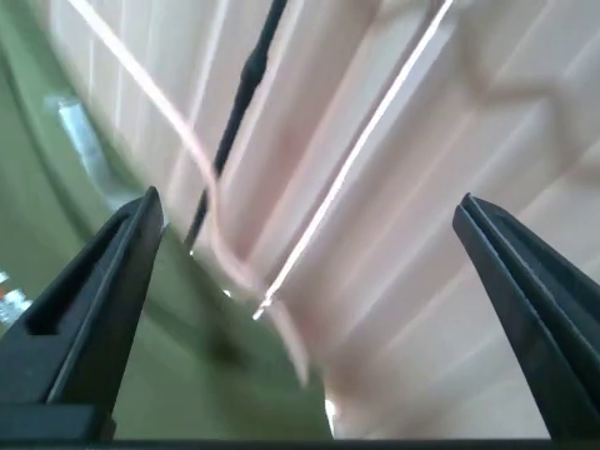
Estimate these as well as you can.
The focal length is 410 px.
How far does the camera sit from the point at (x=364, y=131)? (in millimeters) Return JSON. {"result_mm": 675}
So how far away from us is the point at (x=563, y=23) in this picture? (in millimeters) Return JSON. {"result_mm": 481}
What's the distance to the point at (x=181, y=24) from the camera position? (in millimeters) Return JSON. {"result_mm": 808}
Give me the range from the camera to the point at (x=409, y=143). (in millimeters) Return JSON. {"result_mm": 642}
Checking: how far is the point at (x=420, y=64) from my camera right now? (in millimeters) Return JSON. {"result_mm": 582}
